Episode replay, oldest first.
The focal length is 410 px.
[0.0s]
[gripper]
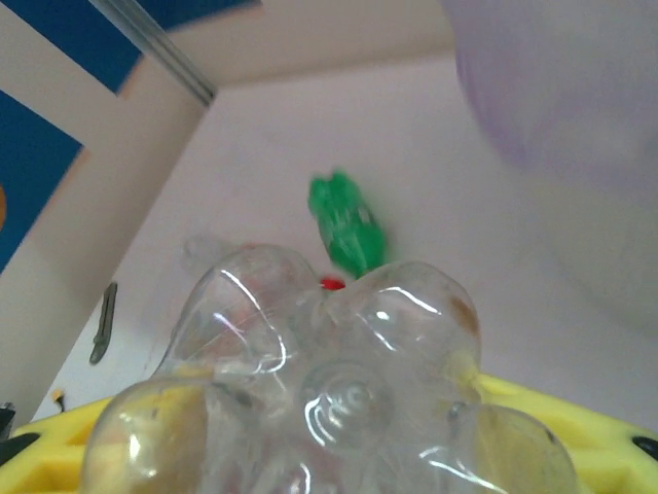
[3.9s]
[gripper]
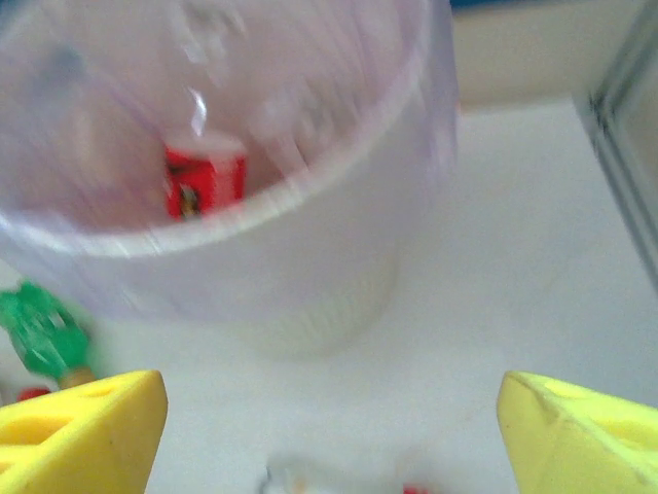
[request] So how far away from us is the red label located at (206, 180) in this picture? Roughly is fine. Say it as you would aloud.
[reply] thirty-three centimetres
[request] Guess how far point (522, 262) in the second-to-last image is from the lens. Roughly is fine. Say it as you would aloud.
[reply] thirty-six centimetres
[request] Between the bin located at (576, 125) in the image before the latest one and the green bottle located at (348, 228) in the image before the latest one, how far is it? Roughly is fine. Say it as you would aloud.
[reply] twenty-nine centimetres
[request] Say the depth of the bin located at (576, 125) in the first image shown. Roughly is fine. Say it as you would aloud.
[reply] twelve centimetres
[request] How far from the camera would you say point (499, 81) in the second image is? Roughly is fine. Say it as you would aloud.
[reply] fifty-two centimetres
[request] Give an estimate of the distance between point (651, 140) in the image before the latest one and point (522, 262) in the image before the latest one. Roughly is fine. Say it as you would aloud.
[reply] twenty-seven centimetres
